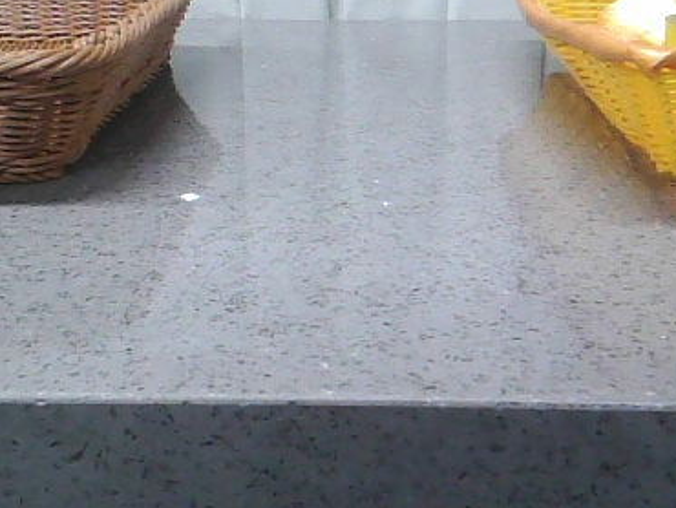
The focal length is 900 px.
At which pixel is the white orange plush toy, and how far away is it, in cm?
(640, 11), 58.3 cm
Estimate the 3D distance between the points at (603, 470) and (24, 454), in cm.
16.7
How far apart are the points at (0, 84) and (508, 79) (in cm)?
57.8
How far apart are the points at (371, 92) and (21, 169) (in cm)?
50.2
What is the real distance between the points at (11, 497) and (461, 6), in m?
0.676
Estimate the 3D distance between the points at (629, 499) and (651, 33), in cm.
40.2
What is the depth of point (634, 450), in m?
0.255
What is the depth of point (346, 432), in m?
0.254
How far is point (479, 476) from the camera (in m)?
0.259
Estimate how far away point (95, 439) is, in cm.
25.6
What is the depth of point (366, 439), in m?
0.255
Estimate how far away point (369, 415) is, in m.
0.252
